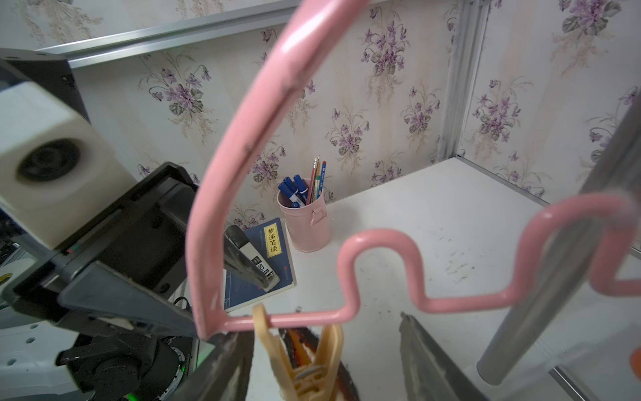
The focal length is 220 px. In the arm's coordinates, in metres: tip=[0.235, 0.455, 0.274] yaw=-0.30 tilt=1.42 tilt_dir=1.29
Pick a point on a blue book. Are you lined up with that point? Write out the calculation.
Blue book: pixel (265, 236)
Where the gripper would land if lowered vertically: (324, 327)
Gap right in the picture ≈ -0.177 m
Gap up in the picture ≈ 0.332 m
Picture right, in the arm's axes = (cos(yaw), sin(yaw)) = (cos(-0.30), sin(-0.30)) = (0.955, -0.296)
Picture up, in the arm's axes = (-sin(yaw), cos(yaw)) = (0.296, 0.955)
Move = gap right × picture right + gap up × picture up = -0.177 × (0.955, -0.296) + 0.332 × (0.296, 0.955) = (-0.071, 0.369) m
Target = tip + move = (0.235, 0.455) + (-0.071, 0.369) = (0.164, 0.824) m
Distance to move = √((-0.071)² + 0.369²) = 0.376 m
Lined up (within 0.02 m)? 0.376 ≥ 0.02, so no
